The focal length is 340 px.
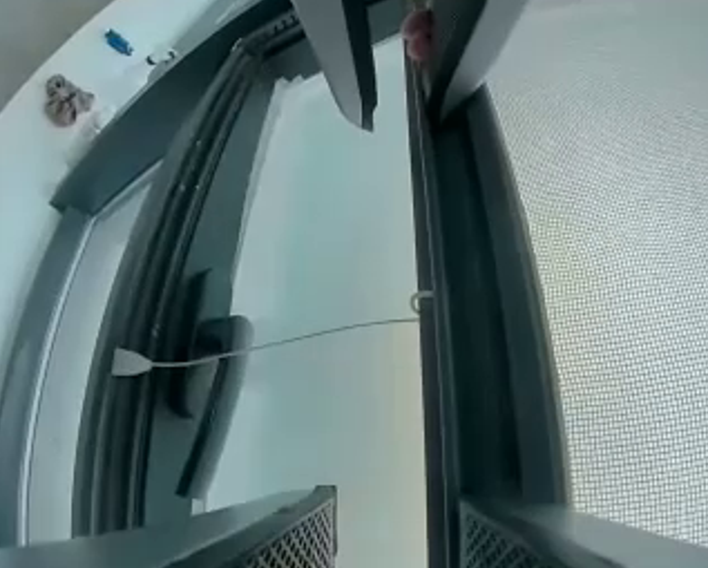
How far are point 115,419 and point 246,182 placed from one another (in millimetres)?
266

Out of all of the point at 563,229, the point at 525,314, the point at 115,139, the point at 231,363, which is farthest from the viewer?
the point at 115,139

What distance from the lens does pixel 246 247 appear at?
324 millimetres

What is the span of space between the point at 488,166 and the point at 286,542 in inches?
6.03

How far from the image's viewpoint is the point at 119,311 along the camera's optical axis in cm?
24.3

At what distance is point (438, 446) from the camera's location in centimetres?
10.2

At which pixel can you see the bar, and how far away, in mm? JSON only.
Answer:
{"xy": [427, 311], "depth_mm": 120}

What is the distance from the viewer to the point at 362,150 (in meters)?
0.32

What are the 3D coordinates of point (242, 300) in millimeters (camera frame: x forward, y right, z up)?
(300, -101, -14)

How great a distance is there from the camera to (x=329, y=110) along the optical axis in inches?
14.74

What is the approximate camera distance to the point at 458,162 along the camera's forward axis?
5.65 inches

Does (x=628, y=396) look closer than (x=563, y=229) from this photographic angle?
Yes

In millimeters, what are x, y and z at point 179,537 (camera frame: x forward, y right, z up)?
(61, -42, -56)

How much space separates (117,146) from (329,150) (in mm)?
541

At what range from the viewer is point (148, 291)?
251 millimetres

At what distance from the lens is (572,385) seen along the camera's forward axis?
16.4cm

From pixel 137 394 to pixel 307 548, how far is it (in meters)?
0.20

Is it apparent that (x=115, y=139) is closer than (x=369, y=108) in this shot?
No
